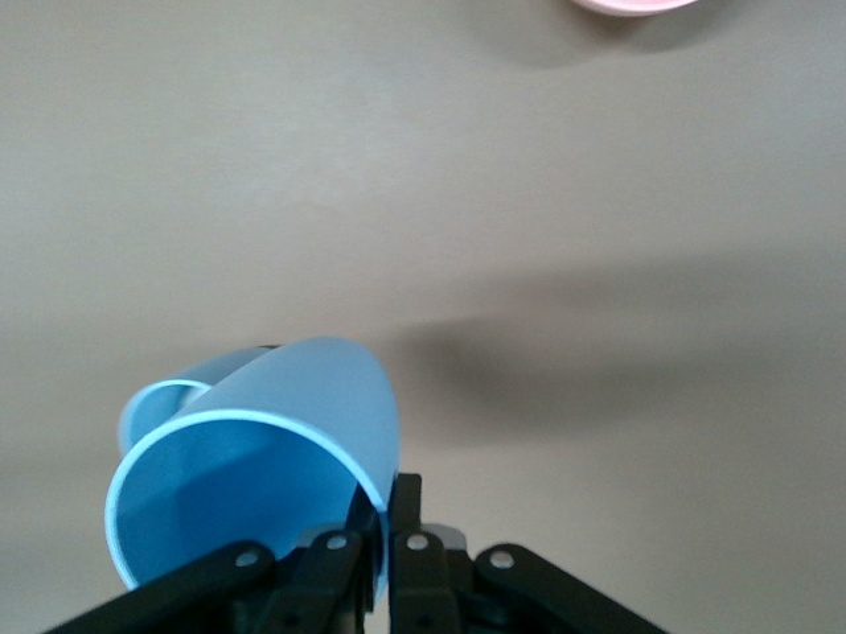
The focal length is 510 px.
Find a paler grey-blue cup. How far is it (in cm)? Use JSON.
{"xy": [251, 445], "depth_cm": 21.3}
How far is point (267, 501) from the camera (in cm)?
19.9
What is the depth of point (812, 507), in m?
0.360
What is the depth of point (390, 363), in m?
0.366
